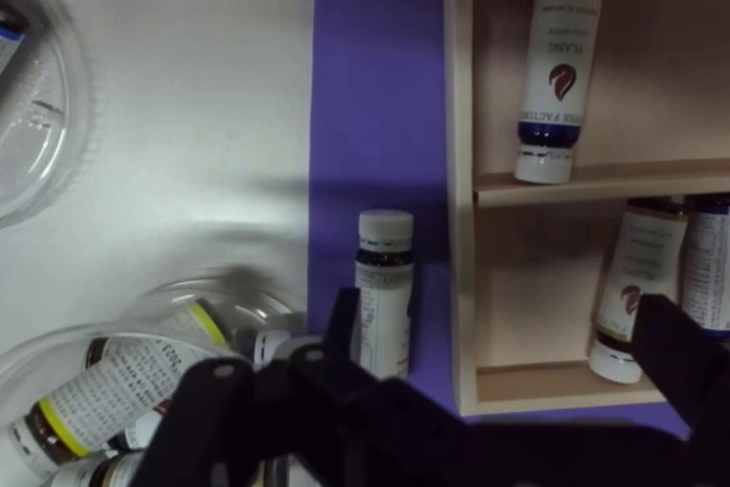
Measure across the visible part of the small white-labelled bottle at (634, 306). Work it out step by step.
True size ≈ 8.0 cm
Edges: (614, 380), (664, 198)
Apparent size = sqrt((664 - 614)^2 + (380 - 198)^2) = 189 px
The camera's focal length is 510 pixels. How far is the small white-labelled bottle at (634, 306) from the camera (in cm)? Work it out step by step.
Depth = focal length * true size / apparent size = 510 * 8.0 / 189 = 21.6 cm
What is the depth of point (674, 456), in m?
0.079
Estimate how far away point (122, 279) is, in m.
0.214
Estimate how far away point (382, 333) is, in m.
0.204
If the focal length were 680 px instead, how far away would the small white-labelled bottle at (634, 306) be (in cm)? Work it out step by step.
Depth = focal length * true size / apparent size = 680 * 8.0 / 189 = 28.8 cm
